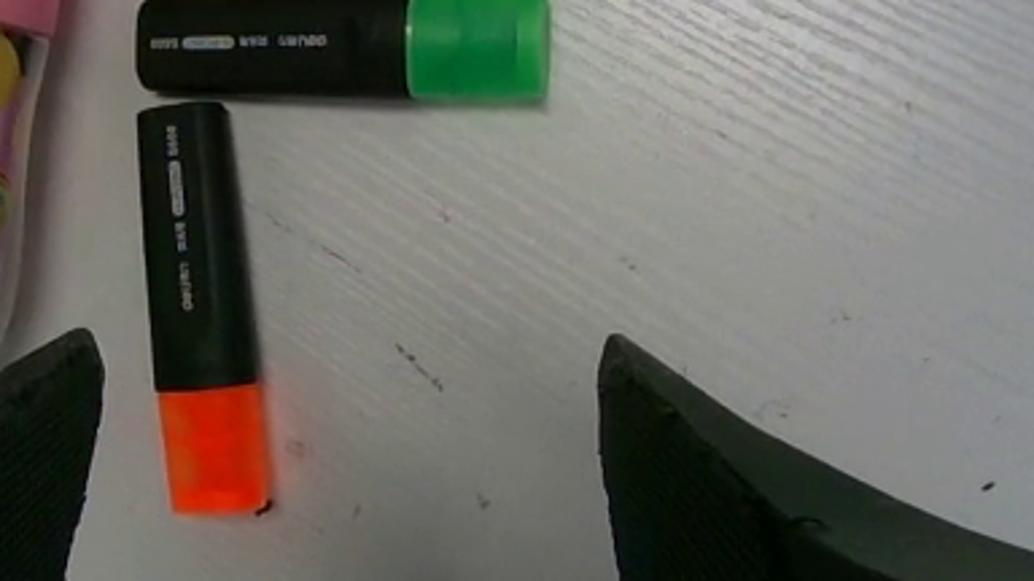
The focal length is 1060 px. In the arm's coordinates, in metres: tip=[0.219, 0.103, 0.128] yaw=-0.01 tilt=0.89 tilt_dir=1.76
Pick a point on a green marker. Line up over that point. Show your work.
Green marker: at (375, 41)
Where the gripper would land: (478, 298)
Offset right in the image ≈ -0.022 m
Offset up in the image ≈ 0.062 m
Image right, in the arm's axes = (cos(yaw), sin(yaw)) = (cos(-0.01), sin(-0.01)) = (1.000, -0.010)
Image up, in the arm's axes = (-sin(yaw), cos(yaw)) = (0.010, 1.000)
Move = offset right × image right + offset up × image up = -0.022 × (1.000, -0.010) + 0.062 × (0.010, 1.000) = (-0.021, 0.062) m
New position = tip + move = (0.219, 0.103) + (-0.021, 0.062) = (0.198, 0.165) m
Length of the move = √((-0.021)² + 0.062²) = 0.065 m
Lined up already (within 0.02 m)? 0.065 ≥ 0.02, so no
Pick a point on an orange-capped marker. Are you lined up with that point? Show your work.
Orange-capped marker: at (189, 189)
Where the gripper would land: (478, 298)
Offset right in the image ≈ -0.071 m
Offset up in the image ≈ 0.027 m
Image right, in the arm's axes = (cos(yaw), sin(yaw)) = (cos(-0.01), sin(-0.01)) = (1.000, -0.010)
Image up, in the arm's axes = (-sin(yaw), cos(yaw)) = (0.010, 1.000)
Move = offset right × image right + offset up × image up = -0.071 × (1.000, -0.010) + 0.027 × (0.010, 1.000) = (-0.071, 0.028) m
New position = tip + move = (0.219, 0.103) + (-0.071, 0.028) = (0.148, 0.131) m
Length of the move = √((-0.071)² + 0.028²) = 0.076 m
Lined up (within 0.02 m)? 0.076 ≥ 0.02, so no
